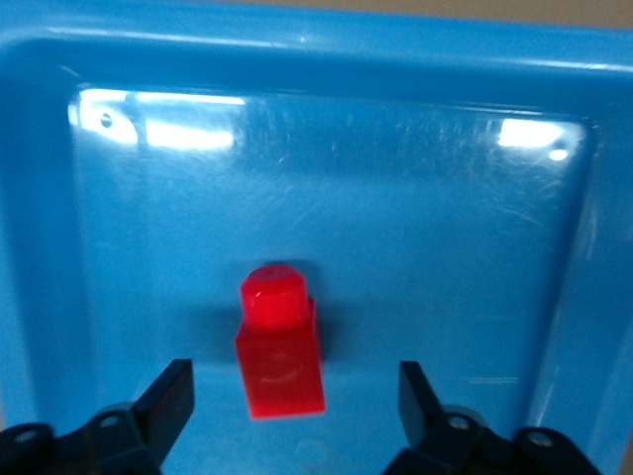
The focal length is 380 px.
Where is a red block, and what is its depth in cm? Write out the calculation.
Location: (281, 345)
Endpoints: (270, 266), (284, 416)
Size in the image = √((284 - 270)² + (416 - 266)²) = 151 px
True size ≈ 6.2 cm
Depth = focal length × true size / size in the image = 380 × 6.2 / 151 = 15.6 cm
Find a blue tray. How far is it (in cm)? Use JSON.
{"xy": [445, 248], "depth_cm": 16.9}
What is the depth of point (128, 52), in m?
0.129
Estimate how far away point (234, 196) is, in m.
0.162
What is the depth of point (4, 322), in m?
0.145
